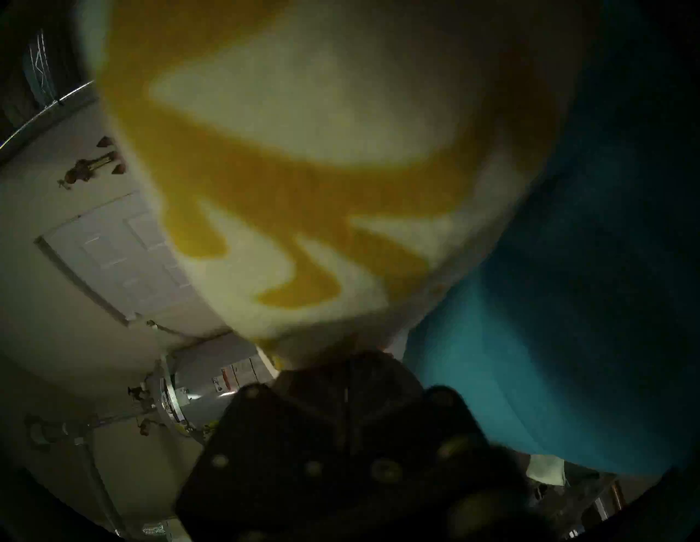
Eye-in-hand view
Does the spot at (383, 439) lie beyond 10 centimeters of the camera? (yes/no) no
